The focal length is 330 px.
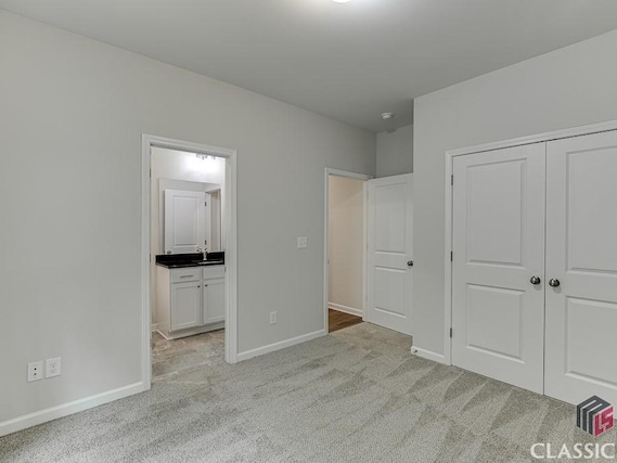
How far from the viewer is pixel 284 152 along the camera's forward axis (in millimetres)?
3516

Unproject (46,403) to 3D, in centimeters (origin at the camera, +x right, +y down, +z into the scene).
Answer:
(-173, 113, 222)

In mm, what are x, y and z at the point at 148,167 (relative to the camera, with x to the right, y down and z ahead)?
(-1265, -507, 2636)

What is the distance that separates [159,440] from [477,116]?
11.0ft

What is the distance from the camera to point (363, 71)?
2.75m

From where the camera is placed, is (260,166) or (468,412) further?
(260,166)

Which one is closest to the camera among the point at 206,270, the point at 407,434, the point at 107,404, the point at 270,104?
the point at 407,434

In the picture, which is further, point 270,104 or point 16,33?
point 270,104

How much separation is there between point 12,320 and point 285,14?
2.56 metres

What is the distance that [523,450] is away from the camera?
185 centimetres

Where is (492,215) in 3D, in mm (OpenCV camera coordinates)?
(1556, -138, 2723)

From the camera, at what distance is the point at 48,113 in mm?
2227

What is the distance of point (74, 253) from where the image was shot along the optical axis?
2318mm

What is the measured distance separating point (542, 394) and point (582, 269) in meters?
1.00

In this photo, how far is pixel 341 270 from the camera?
5046mm

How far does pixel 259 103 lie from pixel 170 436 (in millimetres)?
2862

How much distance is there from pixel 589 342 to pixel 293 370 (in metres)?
2.27

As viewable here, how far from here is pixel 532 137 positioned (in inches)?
97.9

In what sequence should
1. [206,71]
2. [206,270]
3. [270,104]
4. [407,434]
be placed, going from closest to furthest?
[407,434] < [206,71] < [270,104] < [206,270]

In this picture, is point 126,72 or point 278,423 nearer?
point 278,423

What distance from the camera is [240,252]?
318cm

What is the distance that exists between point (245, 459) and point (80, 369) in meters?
1.38

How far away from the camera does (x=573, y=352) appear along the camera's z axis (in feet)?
7.59
